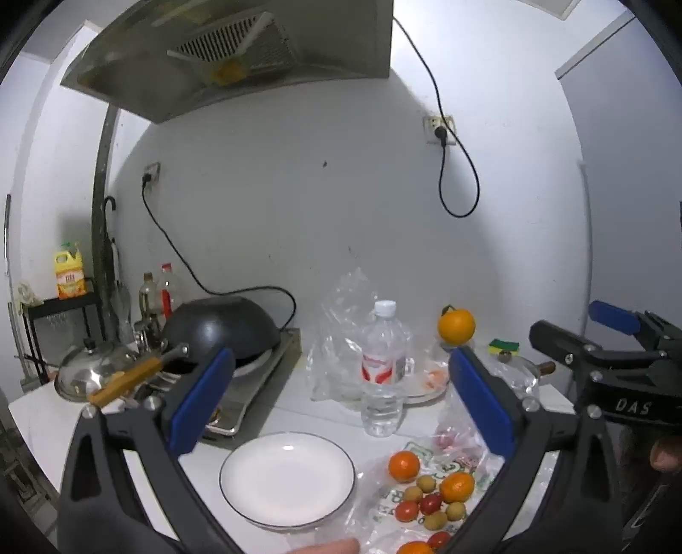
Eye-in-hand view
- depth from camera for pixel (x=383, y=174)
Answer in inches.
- 26.0 inches
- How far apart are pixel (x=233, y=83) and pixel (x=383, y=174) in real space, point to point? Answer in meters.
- 0.606 meters
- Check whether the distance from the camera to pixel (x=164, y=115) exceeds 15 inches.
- Yes
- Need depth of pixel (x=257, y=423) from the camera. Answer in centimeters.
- 40.3 centimeters
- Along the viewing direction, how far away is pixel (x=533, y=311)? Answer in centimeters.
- 64.0 centimeters
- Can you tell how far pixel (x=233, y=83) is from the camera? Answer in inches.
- 25.6 inches
